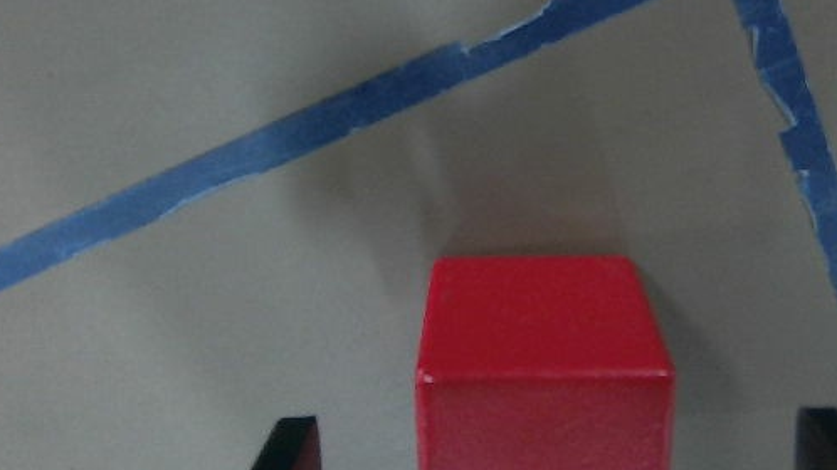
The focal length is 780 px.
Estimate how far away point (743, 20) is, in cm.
17.3
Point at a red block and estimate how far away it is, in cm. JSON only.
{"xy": [545, 370], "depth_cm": 14.6}
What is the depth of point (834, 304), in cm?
19.6
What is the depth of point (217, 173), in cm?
18.2
